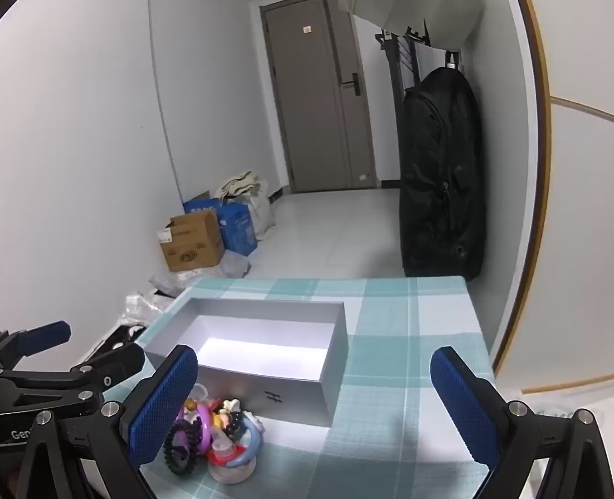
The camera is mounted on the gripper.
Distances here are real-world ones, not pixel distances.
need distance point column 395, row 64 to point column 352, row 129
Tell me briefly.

Estimated: 1.56 meters.

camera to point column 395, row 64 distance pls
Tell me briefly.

About 0.81 meters from the camera.

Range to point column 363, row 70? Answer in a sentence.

I'd estimate 2.03 meters.

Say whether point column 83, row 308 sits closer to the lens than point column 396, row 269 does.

yes

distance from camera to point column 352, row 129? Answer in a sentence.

It's roughly 2.31 meters from the lens.

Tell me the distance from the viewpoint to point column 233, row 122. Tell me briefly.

About 1.89 meters from the camera.

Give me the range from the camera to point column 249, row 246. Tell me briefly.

Roughly 1.56 meters.

